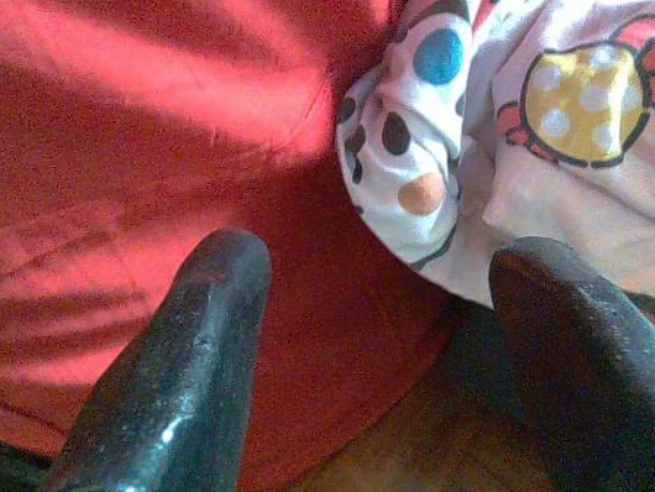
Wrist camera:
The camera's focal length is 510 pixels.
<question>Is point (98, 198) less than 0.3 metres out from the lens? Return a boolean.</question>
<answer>true</answer>
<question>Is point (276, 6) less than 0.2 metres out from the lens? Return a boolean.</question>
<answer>true</answer>
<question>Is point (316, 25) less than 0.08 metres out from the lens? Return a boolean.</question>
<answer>false</answer>
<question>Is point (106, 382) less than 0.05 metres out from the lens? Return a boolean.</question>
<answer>false</answer>
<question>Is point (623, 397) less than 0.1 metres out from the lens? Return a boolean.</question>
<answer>true</answer>
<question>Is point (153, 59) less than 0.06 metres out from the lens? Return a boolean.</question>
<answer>false</answer>
